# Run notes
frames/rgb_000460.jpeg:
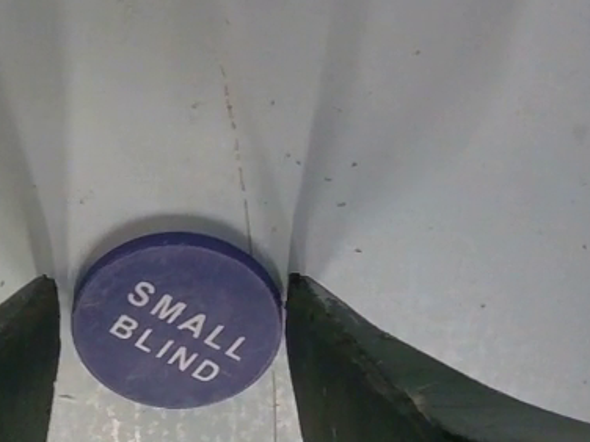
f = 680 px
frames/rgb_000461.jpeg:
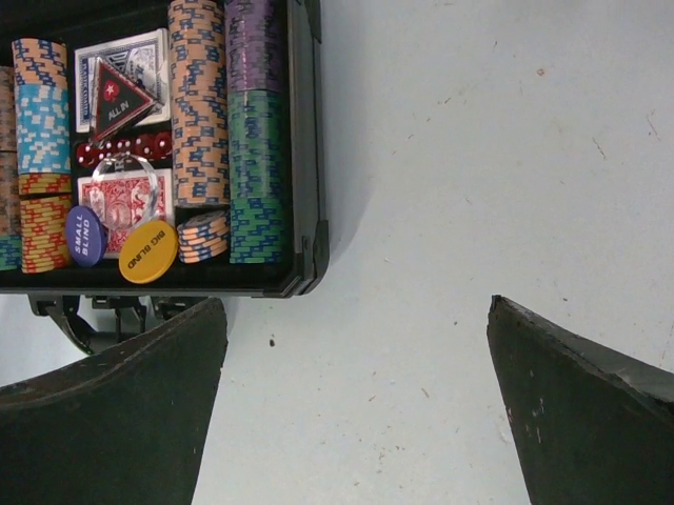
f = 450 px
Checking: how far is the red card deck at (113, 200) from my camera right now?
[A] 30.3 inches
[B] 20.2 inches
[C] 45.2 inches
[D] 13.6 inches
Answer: [D]
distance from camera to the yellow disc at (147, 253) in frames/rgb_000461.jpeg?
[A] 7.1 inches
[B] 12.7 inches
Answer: [B]
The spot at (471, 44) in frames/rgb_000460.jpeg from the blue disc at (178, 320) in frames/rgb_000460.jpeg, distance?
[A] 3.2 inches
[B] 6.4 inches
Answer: [A]
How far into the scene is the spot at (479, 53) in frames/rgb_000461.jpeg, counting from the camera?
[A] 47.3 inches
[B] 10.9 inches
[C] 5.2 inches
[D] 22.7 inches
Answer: [B]
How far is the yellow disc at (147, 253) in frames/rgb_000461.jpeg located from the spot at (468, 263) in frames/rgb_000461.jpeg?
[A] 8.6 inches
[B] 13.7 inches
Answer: [A]
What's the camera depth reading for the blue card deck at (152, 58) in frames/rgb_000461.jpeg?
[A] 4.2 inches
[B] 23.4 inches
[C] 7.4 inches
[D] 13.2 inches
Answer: [D]
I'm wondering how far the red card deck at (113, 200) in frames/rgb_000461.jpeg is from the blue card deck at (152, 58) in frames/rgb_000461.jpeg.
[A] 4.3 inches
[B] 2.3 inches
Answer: [A]
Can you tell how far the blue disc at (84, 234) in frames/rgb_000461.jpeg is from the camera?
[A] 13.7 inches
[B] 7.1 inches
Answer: [A]
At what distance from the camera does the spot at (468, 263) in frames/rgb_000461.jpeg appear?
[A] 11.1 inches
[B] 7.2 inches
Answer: [A]
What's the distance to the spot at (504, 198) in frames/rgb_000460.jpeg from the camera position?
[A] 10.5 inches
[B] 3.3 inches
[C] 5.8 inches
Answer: [C]
